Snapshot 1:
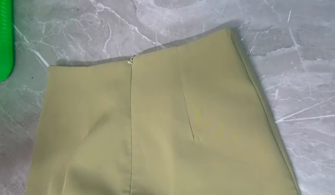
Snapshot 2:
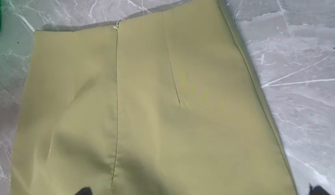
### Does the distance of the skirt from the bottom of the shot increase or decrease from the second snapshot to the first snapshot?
Decrease.

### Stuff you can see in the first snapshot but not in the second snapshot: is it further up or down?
Up.

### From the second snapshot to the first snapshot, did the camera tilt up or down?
Up.

